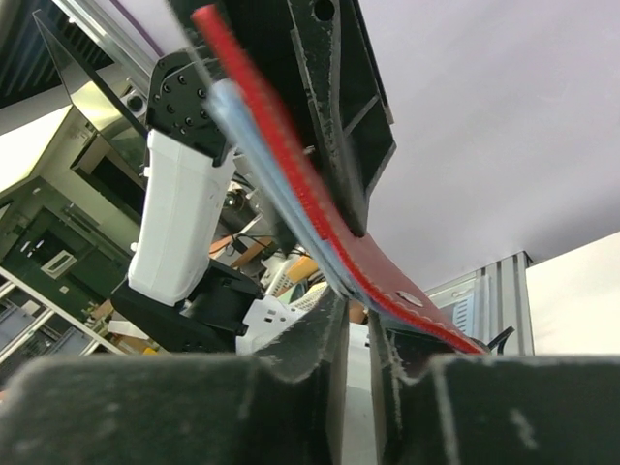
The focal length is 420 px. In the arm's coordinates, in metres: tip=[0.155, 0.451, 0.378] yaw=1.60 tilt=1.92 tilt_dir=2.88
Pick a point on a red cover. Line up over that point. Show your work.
Red cover: at (377, 275)
Going straight down, the gripper lands: below the image
Error right in the image ≈ 0.014 m
Error up in the image ≈ -0.022 m (as if seen from straight overhead; perspective puts the point's pixel above the landing spot)
Image right, in the arm's axes = (cos(yaw), sin(yaw)) = (cos(1.60), sin(1.60)) = (-0.029, 1.000)
Image up, in the arm's axes = (-sin(yaw), cos(yaw)) = (-1.000, -0.029)
Move = error right × image right + error up × image up = 0.014 × (-0.029, 1.000) + (-0.022) × (-1.000, -0.029) = (0.022, 0.015) m
Goal = tip + move = (0.155, 0.451) + (0.022, 0.015) = (0.177, 0.466) m
Length of the move = √(0.022² + 0.015²) = 0.027 m
Lined up already (within 0.02 m)? 0.027 ≥ 0.02, so no
